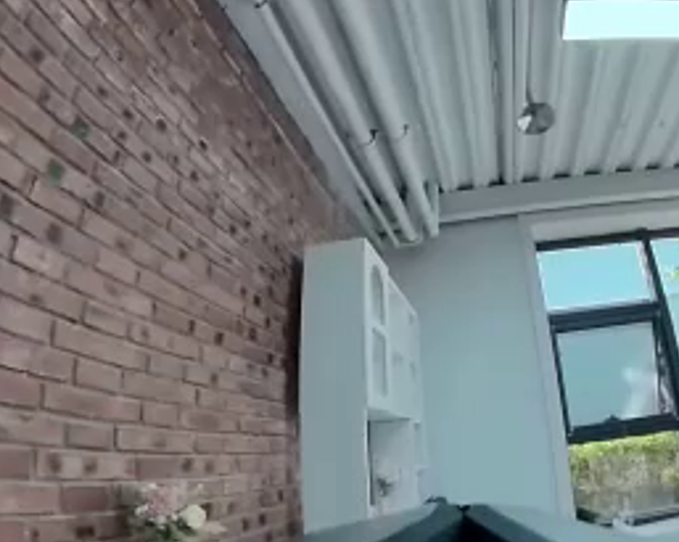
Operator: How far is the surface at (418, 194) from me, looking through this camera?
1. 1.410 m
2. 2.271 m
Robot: 2. 2.271 m
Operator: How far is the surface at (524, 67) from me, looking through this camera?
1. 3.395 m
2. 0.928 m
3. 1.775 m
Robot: 3. 1.775 m
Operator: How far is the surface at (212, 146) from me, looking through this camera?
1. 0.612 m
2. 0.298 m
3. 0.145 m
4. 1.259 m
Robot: 4. 1.259 m
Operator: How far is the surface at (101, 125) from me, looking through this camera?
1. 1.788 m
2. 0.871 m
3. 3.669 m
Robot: 2. 0.871 m
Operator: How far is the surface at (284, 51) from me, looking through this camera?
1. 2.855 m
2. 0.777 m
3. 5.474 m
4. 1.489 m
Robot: 4. 1.489 m
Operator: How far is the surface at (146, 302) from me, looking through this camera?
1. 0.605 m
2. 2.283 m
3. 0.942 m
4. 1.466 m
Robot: 3. 0.942 m
